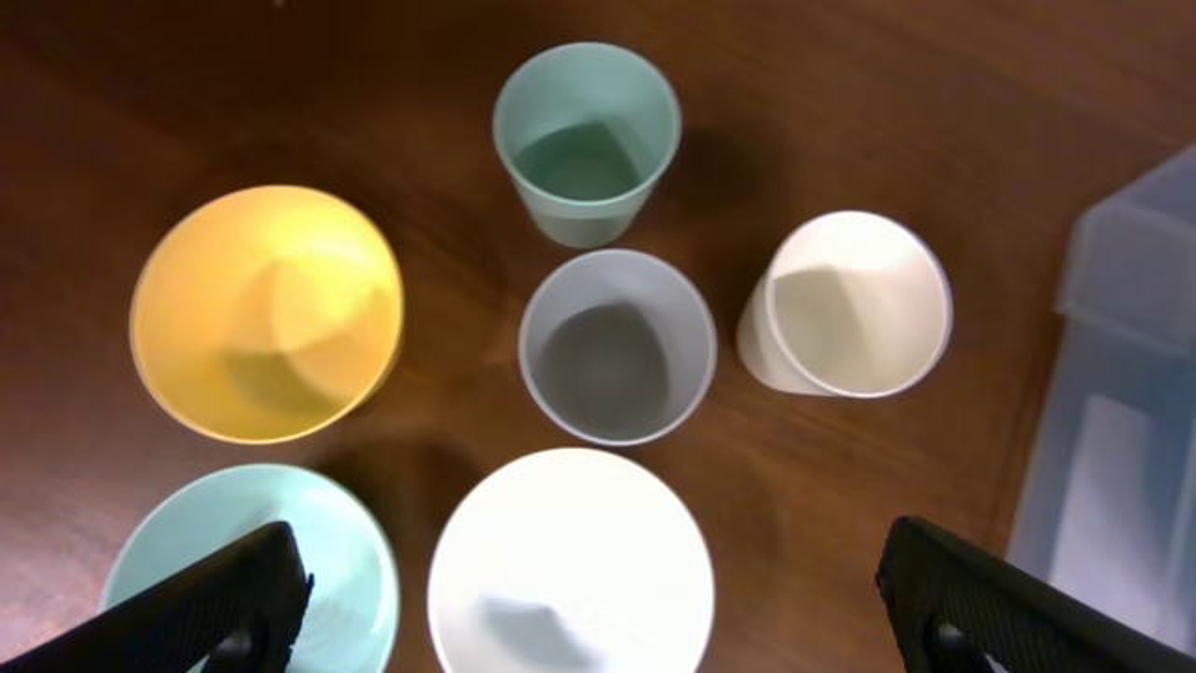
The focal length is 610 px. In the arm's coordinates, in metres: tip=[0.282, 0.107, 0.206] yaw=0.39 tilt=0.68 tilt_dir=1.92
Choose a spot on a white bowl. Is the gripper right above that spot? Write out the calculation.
White bowl: at (570, 582)
Where the gripper would land: (582, 501)
Error right in the image ≈ -0.004 m
Error up in the image ≈ -0.039 m
Image right, in the arm's axes = (cos(yaw), sin(yaw)) = (cos(0.39), sin(0.39)) = (0.925, 0.380)
Image up, in the arm's axes = (-sin(yaw), cos(yaw)) = (-0.380, 0.925)
Move = error right × image right + error up × image up = -0.004 × (0.925, 0.380) + (-0.039) × (-0.380, 0.925) = (0.011, -0.038) m
Goal = tip + move = (0.282, 0.107) + (0.011, -0.038) = (0.293, 0.069) m
Length of the move = √(0.011² + (-0.038)²) = 0.040 m
Lined up (within 0.02 m)? 0.040 ≥ 0.02, so no
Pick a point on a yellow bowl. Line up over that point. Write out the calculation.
Yellow bowl: at (268, 298)
Where the gripper would land: (582, 501)
Error right in the image ≈ -0.165 m
Error up in the image ≈ 0.100 m
Image right, in the arm's axes = (cos(yaw), sin(yaw)) = (cos(0.39), sin(0.39)) = (0.925, 0.380)
Image up, in the arm's axes = (-sin(yaw), cos(yaw)) = (-0.380, 0.925)
Move = error right × image right + error up × image up = -0.165 × (0.925, 0.380) + 0.100 × (-0.380, 0.925) = (-0.191, 0.030) m
Goal = tip + move = (0.282, 0.107) + (-0.191, 0.030) = (0.091, 0.137) m
Length of the move = √((-0.191)² + 0.030²) = 0.193 m
Lined up before moving (within 0.02 m)? 0.193 ≥ 0.02, so no
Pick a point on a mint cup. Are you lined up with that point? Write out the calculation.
Mint cup: at (587, 109)
Where the gripper would land: (582, 501)
Error right in the image ≈ 0.000 m
Error up in the image ≈ 0.188 m
Image right, in the arm's axes = (cos(yaw), sin(yaw)) = (cos(0.39), sin(0.39)) = (0.925, 0.380)
Image up, in the arm's axes = (-sin(yaw), cos(yaw)) = (-0.380, 0.925)
Move = error right × image right + error up × image up = 0.000 × (0.925, 0.380) + 0.188 × (-0.380, 0.925) = (-0.071, 0.174) m
Goal = tip + move = (0.282, 0.107) + (-0.071, 0.174) = (0.211, 0.281) m
Length of the move = √((-0.071)² + 0.174²) = 0.188 m
Lined up (within 0.02 m)? 0.188 ≥ 0.02, so no
